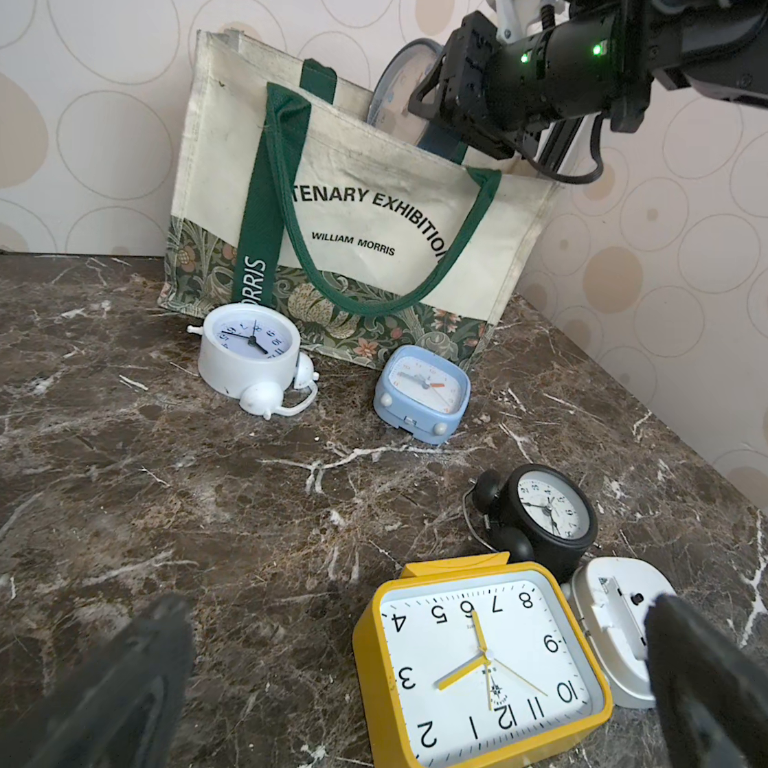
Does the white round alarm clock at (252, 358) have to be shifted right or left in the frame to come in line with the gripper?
right
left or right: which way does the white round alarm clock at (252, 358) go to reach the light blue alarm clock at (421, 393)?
right
